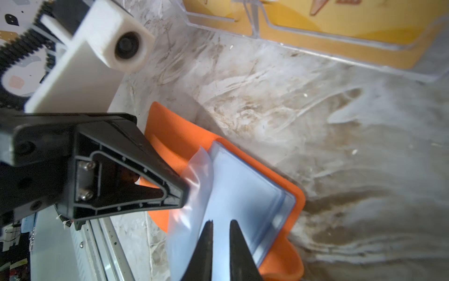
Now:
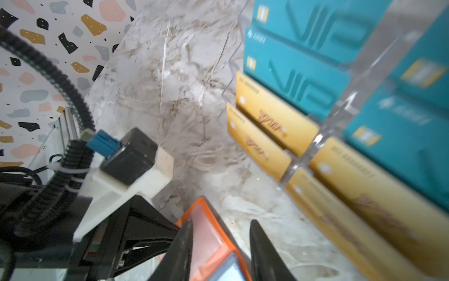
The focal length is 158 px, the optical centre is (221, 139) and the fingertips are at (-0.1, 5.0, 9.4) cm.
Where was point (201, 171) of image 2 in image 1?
[172, 82]
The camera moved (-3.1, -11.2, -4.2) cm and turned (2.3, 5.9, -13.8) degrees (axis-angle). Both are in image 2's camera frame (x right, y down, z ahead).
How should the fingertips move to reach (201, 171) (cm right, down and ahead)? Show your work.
Match in image 1: (172, 82)
Lens distortion: small
With the camera's turn undone = (172, 82) rotated by (-2.3, -5.9, 13.8) degrees = (169, 75)
Shift in y = 75 - 171 = -96 px
Pixels from centre = 75 - 139 = -64 px
Depth = (focal length * move down - pixels from centre * move ahead) / shift = (158 * (-11.2) - (-64) * (-4.2)) / (-96) = (-1769.6 - 268.8) / (-96) = -2038.4 / (-96) = 21.2 cm
Right of the camera ~ -2.8 cm
Down from the camera ~ 4.1 cm
Offset = (right, down, depth) - fingertips = (-2.8, 4.1, 21.2) - (-0.1, 5.0, 9.4) = (-2.7, -0.9, 11.8) cm
Is that point where the fingertips would close? no
